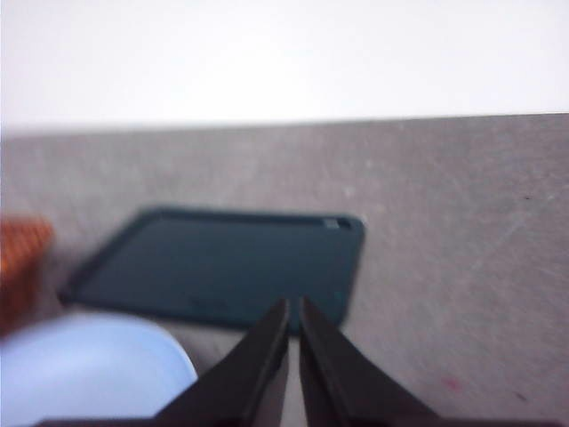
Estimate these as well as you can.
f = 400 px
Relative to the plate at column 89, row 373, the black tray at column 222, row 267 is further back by 79 mm.
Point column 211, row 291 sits 341 mm from the camera.
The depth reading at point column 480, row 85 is 654 mm.
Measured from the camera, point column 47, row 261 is 420 mm away.
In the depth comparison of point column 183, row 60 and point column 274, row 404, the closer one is point column 274, row 404.
